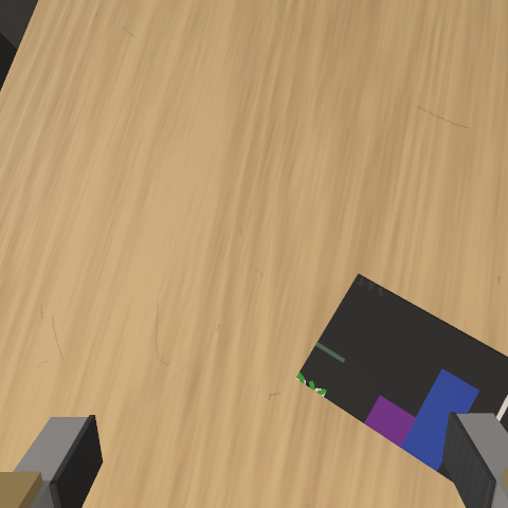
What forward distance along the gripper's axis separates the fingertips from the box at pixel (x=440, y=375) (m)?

0.047 metres.

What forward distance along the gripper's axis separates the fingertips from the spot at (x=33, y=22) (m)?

0.274 metres.

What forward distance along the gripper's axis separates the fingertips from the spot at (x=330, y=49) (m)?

0.215 metres.

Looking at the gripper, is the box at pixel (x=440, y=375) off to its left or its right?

Looks like right.

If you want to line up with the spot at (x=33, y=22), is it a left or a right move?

Easy: left.

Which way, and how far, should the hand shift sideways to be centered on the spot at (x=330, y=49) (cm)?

It comes to 3.8 centimetres to the right.

